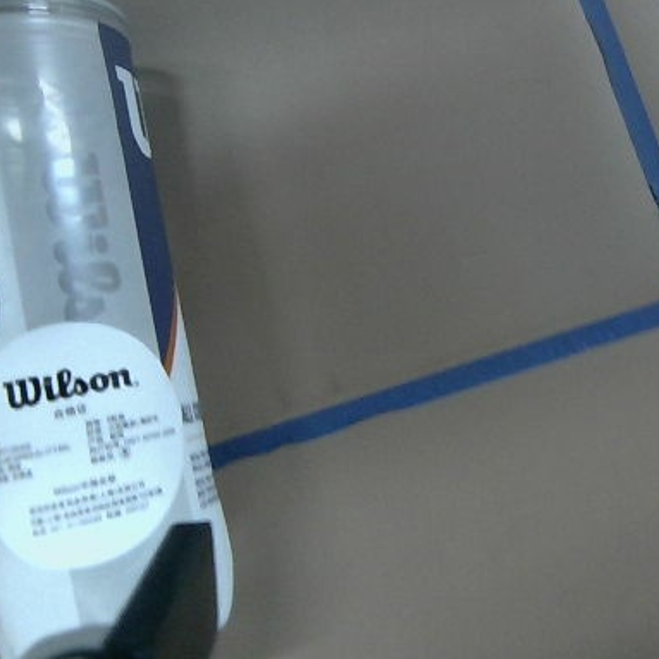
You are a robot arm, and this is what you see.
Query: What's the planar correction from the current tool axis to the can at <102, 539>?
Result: left by 9.4 centimeters, then down by 3.0 centimeters
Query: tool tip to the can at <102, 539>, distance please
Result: 11.6 centimeters
